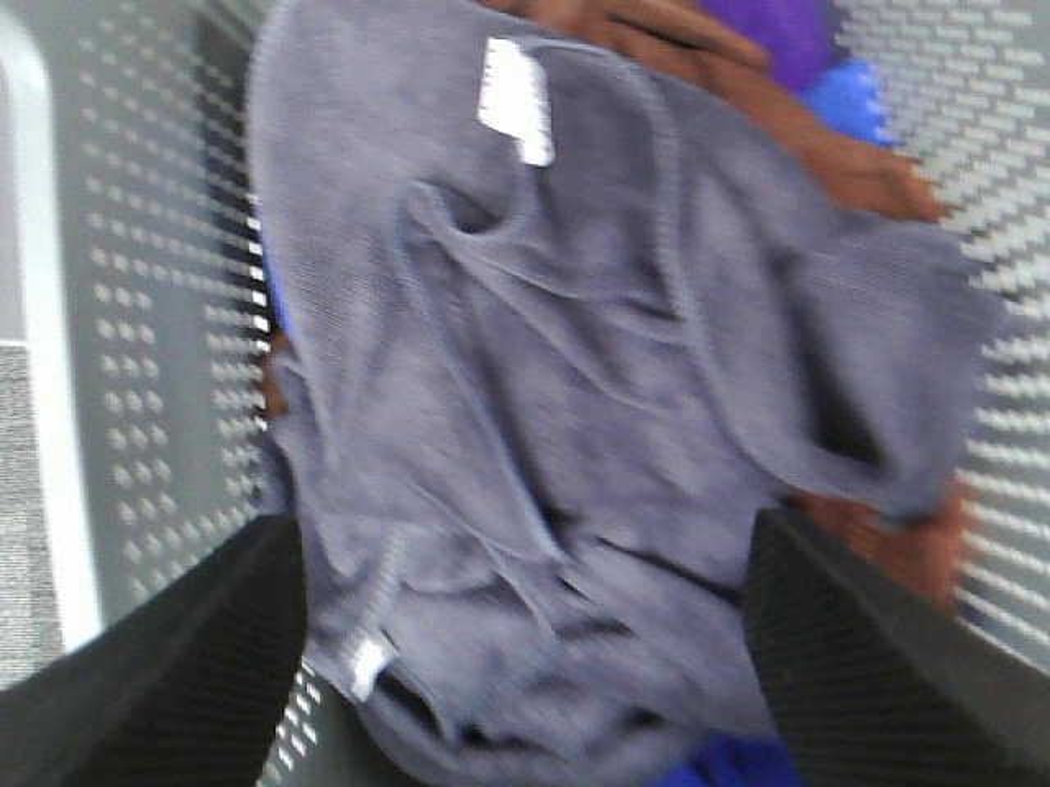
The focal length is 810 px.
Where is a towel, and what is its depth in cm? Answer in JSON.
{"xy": [558, 377], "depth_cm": 28.2}
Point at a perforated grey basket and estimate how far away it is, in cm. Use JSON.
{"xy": [150, 328], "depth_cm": 25.2}
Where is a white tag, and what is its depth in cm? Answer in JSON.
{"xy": [512, 99], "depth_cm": 23.8}
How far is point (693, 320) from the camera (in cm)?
26.3
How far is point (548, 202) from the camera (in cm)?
26.4
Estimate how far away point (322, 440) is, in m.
0.287
